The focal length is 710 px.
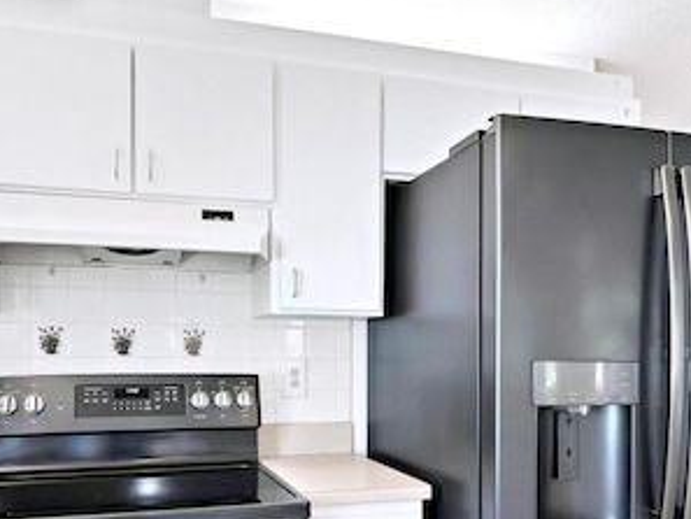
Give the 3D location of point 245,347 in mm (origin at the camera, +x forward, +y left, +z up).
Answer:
(2408, 345, -310)

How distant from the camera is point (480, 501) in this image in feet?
5.48

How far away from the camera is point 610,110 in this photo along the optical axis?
261cm

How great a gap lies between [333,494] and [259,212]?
0.87 metres

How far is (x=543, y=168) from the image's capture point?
173cm

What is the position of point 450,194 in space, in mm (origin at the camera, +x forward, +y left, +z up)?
(1958, -282, 167)

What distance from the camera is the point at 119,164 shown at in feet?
6.65

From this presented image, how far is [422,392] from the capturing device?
204 cm

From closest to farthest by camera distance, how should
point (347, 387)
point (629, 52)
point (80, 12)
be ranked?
1. point (80, 12)
2. point (347, 387)
3. point (629, 52)

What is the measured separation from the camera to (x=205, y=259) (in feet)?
7.47

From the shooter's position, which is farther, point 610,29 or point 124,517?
point 610,29

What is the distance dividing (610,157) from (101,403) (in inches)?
62.1

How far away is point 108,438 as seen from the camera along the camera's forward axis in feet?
6.88

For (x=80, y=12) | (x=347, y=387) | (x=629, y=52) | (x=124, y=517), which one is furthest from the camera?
(x=629, y=52)

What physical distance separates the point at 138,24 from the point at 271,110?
437 millimetres

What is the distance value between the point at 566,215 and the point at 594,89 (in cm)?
104

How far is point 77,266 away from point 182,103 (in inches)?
24.8

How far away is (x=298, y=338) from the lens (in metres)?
2.47

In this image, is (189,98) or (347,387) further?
(347,387)

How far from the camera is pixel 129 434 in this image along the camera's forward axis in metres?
2.12

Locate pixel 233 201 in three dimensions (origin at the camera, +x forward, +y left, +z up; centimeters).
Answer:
(213, 33, 16)

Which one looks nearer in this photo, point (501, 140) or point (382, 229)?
point (501, 140)

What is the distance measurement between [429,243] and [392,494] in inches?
28.5
